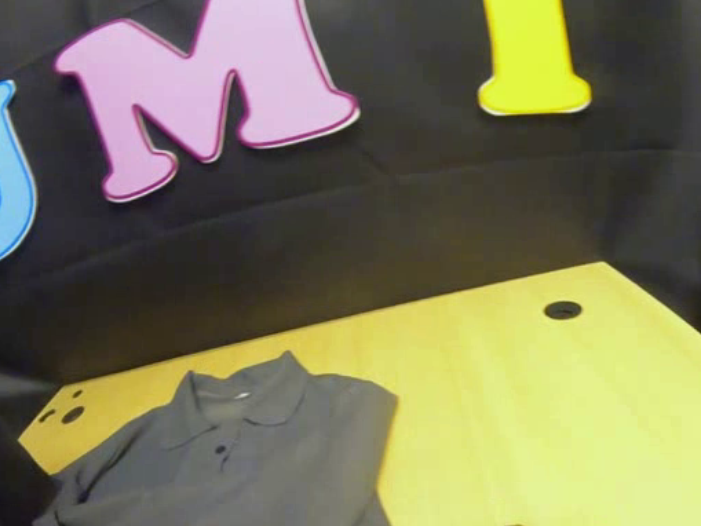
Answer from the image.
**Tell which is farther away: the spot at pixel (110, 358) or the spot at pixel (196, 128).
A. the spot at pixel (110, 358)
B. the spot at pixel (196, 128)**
A

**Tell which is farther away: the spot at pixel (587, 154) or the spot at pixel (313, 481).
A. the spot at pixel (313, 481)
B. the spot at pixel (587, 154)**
B

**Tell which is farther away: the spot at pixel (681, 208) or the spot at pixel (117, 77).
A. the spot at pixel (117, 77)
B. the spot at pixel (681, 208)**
B

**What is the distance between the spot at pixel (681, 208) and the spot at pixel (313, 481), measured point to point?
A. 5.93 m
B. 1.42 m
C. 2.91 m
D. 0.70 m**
D

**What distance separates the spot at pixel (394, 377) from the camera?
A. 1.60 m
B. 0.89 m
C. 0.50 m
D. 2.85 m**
C

